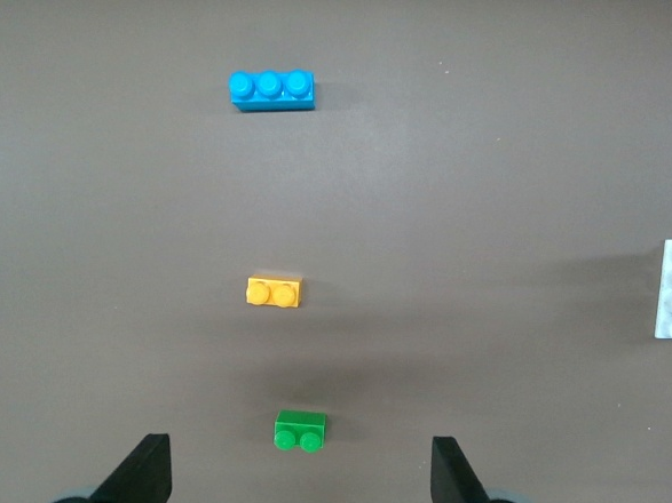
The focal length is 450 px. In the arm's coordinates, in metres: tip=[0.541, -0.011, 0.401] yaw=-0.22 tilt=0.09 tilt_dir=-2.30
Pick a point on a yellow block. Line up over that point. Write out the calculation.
Yellow block: at (267, 290)
Spot straight below the gripper: (337, 274)
Offset right in the picture ≈ -0.081 m
Offset up in the picture ≈ -0.011 m
Picture right, in the arm's axes = (cos(yaw), sin(yaw)) = (cos(-0.22), sin(-0.22)) = (0.976, -0.218)
Picture up, in the arm's axes = (-sin(yaw), cos(yaw)) = (0.218, 0.976)
Move = offset right · picture right + offset up · picture up = -0.081 · (0.976, -0.218) + (-0.011) · (0.218, 0.976) = (-0.081, 0.007) m
Goal = tip + move = (0.541, -0.011) + (-0.081, 0.007) = (0.460, -0.004) m
Length of the move = √((-0.081)² + 0.007²) = 0.081 m
Lined up to begin with (within 0.02 m)? 0.081 ≥ 0.02, so no
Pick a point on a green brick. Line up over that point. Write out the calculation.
Green brick: at (295, 428)
Spot straight below the gripper: (337, 274)
Offset right in the picture ≈ -0.053 m
Offset up in the picture ≈ -0.189 m
Picture right, in the arm's axes = (cos(yaw), sin(yaw)) = (cos(-0.22), sin(-0.22)) = (0.976, -0.218)
Picture up, in the arm's axes = (-sin(yaw), cos(yaw)) = (0.218, 0.976)
Move = offset right · picture right + offset up · picture up = -0.053 · (0.976, -0.218) + (-0.189) · (0.218, 0.976) = (-0.093, -0.173) m
Goal = tip + move = (0.541, -0.011) + (-0.093, -0.173) = (0.448, -0.184) m
Length of the move = √((-0.093)² + (-0.173)²) = 0.196 m
Lined up to begin with (within 0.02 m)? 0.196 ≥ 0.02, so no
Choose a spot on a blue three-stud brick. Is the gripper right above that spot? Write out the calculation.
Blue three-stud brick: at (267, 90)
Spot straight below the gripper: (337, 274)
Offset right in the picture ≈ -0.074 m
Offset up in the picture ≈ 0.217 m
Picture right, in the arm's axes = (cos(yaw), sin(yaw)) = (cos(-0.22), sin(-0.22)) = (0.976, -0.218)
Picture up, in the arm's axes = (-sin(yaw), cos(yaw)) = (0.218, 0.976)
Move = offset right · picture right + offset up · picture up = -0.074 · (0.976, -0.218) + 0.217 · (0.218, 0.976) = (-0.025, 0.228) m
Goal = tip + move = (0.541, -0.011) + (-0.025, 0.228) = (0.516, 0.217) m
Length of the move = √((-0.025)² + 0.228²) = 0.229 m
Lined up (within 0.02 m)? 0.229 ≥ 0.02, so no
